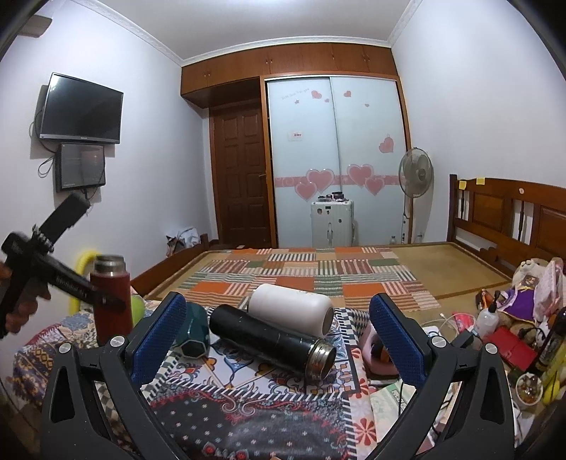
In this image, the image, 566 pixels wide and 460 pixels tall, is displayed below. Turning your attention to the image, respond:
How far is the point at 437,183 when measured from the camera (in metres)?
1.500

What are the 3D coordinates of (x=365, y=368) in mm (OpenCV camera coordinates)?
(141, 212, 279)

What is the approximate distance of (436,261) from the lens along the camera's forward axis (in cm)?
101.8

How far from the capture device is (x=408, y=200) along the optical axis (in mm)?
1820

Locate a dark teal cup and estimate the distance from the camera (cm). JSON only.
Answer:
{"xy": [193, 333], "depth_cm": 29.9}

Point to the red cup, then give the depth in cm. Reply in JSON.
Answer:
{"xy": [113, 326], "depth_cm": 18.4}

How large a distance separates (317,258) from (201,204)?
2025 mm

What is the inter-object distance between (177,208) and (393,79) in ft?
9.337

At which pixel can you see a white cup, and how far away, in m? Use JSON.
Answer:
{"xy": [290, 308], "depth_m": 0.327}

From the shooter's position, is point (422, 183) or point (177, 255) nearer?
point (177, 255)

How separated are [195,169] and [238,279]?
6.708 ft

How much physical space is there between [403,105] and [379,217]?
4.333ft

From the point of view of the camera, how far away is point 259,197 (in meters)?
2.882

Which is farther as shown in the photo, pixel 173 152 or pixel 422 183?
pixel 173 152

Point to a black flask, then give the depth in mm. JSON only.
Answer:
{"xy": [269, 338], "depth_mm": 278}

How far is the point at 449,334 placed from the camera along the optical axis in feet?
1.518

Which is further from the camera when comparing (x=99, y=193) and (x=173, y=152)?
(x=173, y=152)

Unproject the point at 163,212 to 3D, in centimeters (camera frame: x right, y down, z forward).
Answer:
(-113.1, -22.0, 196.9)

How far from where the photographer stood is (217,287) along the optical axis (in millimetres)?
1003

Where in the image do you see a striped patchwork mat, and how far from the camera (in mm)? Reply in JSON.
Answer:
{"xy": [311, 272], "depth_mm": 1094}

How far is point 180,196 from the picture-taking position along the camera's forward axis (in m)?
2.277

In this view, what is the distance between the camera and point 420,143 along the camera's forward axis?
167.4cm
